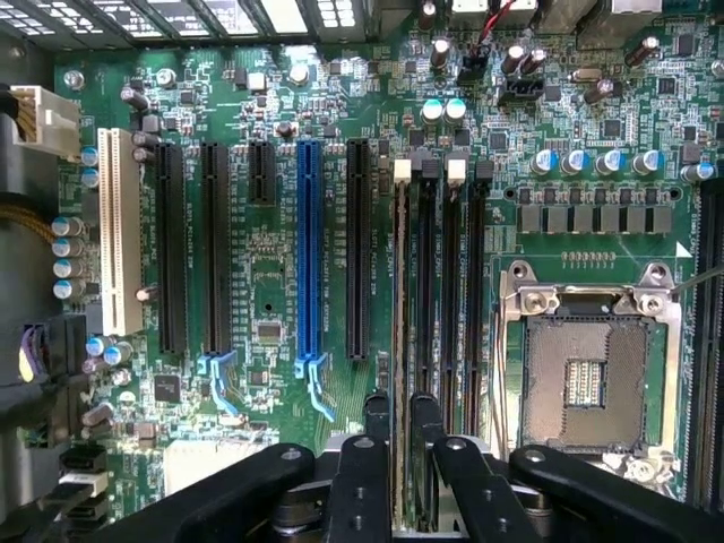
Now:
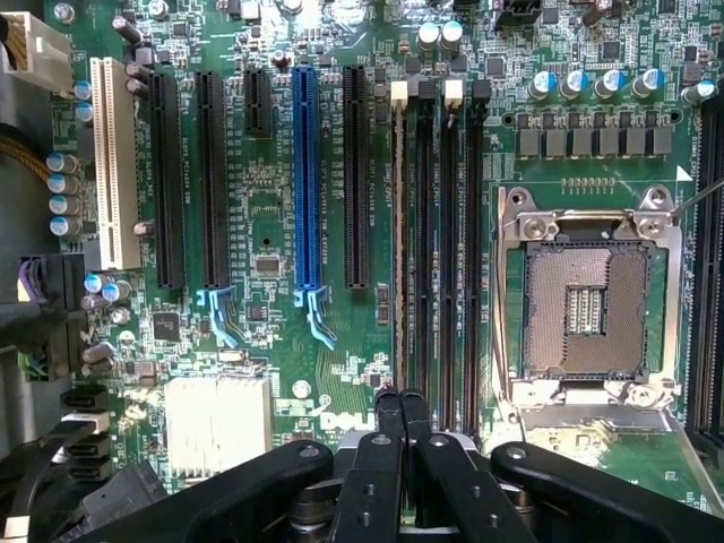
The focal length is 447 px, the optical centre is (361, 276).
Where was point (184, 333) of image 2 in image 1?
[185, 395]
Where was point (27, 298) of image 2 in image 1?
[29, 372]
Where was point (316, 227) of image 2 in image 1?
[318, 295]
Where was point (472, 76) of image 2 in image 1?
[475, 150]
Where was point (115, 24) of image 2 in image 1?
[124, 95]
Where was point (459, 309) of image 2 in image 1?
[459, 379]
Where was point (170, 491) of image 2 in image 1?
out of view
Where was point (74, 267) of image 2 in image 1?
[76, 330]
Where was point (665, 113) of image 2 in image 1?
[665, 191]
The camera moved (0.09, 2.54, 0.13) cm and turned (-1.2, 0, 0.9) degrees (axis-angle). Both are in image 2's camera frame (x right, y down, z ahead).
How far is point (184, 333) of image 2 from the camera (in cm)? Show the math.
Same point in image 1: (185, 395)
Lens distortion: small
Corrected for the turn = (185, 395) rotated by (1.2, 0, -0.9) degrees = (188, 388)
Disparity in y = 388 - 333 = 55 px
Pixels from centre = 388 - 276 = 112 px
Depth = (focal length × move down - pixels from centre × move ahead) / disparity = (447 × 2.54 - 112 × 0.13) / 55 = (1135.38 - 14.56) / 55 = 1120.82 / 55 = 20.4 cm
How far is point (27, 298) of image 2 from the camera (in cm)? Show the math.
Same point in image 1: (29, 372)
Lens distortion: small
Corrected for the turn = (29, 372) rotated by (1.2, 0, -0.9) degrees = (32, 367)
Disparity in y = 367 - 298 = 69 px
Pixels from centre = 367 - 276 = 91 px
Depth = (focal length × move down - pixels from centre × move ahead) / disparity = (447 × 2.54 - 91 × 0.13) / 69 = (1135.38 - 11.83) / 69 = 1123.55 / 69 = 16.3 cm
